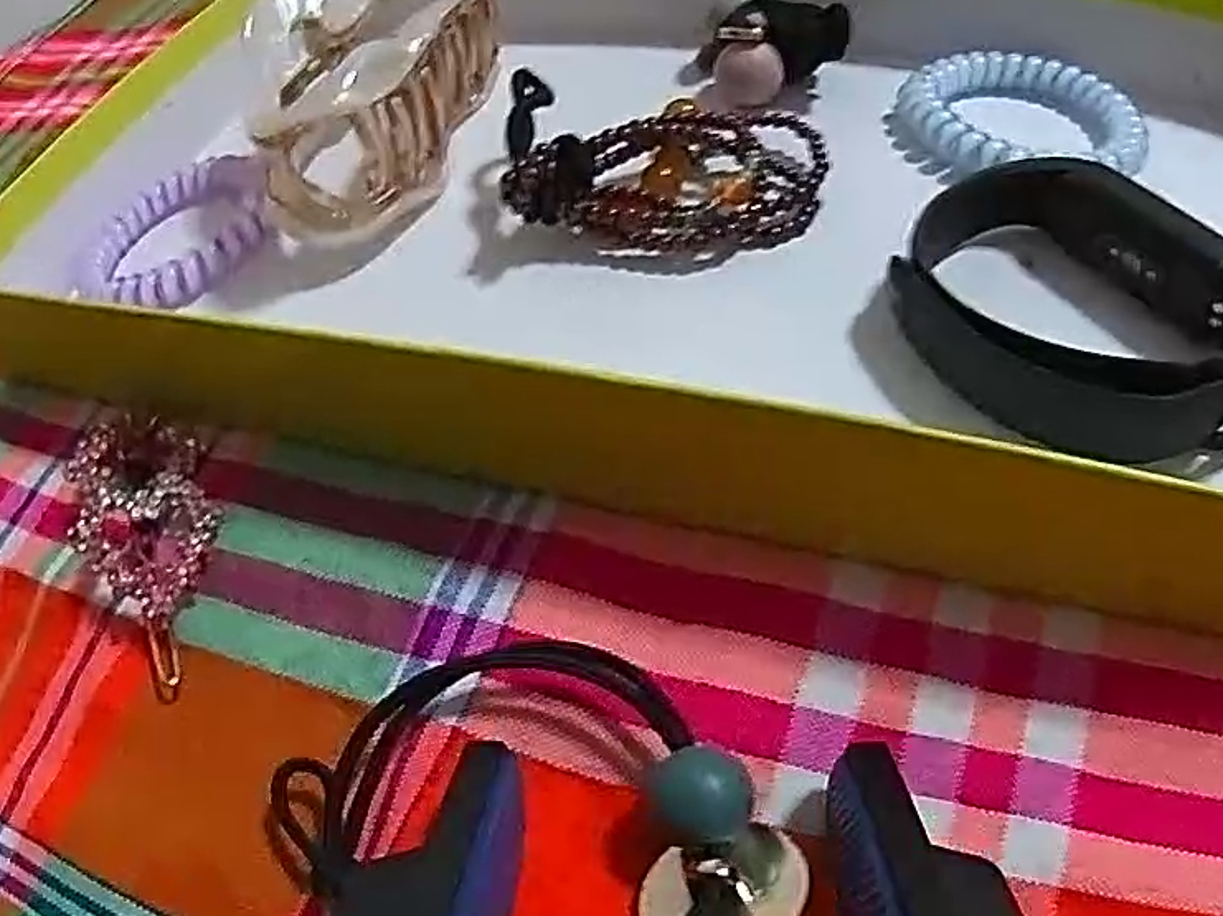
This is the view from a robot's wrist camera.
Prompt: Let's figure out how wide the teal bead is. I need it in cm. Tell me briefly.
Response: Somewhere near 1.2 cm.

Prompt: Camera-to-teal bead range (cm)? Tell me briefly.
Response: About 11.6 cm from the camera.

